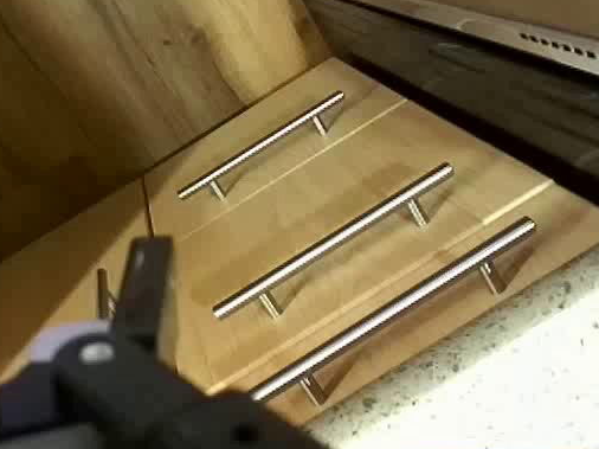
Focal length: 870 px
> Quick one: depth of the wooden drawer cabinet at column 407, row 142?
787 mm
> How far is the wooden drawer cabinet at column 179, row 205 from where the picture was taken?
999 mm
